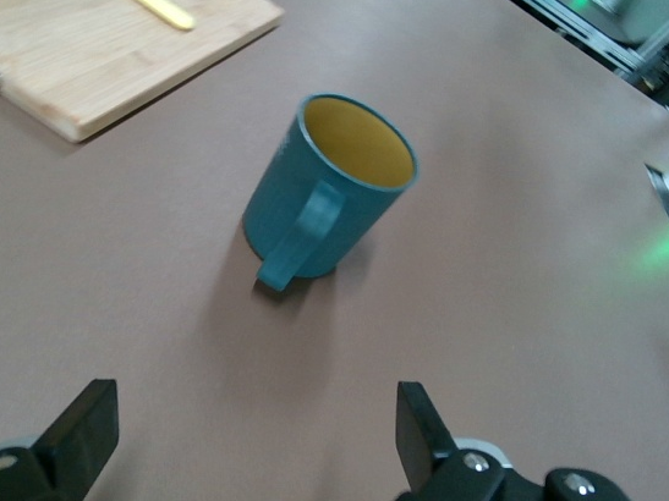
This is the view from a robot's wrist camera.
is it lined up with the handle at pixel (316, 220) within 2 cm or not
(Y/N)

N

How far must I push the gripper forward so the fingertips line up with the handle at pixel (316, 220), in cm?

8.4

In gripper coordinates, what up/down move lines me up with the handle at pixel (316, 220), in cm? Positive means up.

5.1

